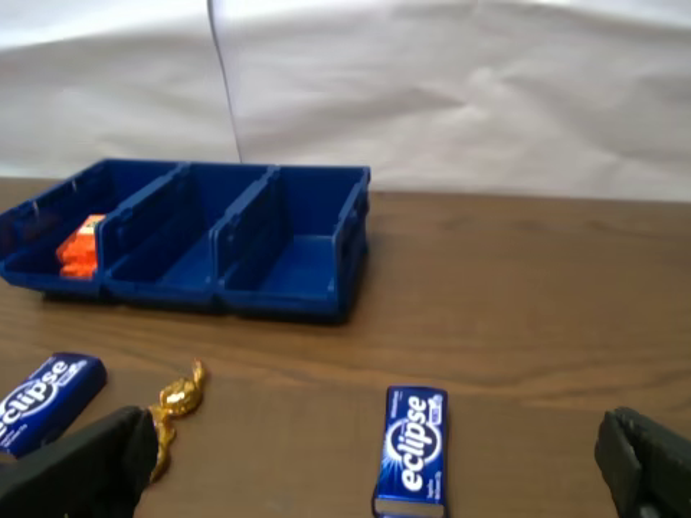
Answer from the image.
Turning the photo upside down by flipping it top to bottom, on which side would the blue tray @ (x=228, y=236) appear, right or left?
Answer:
left
Which way does the blue tray @ (x=228, y=236) travel if it's shoved outward, away from the photo's middle, left or right?
Answer:
left
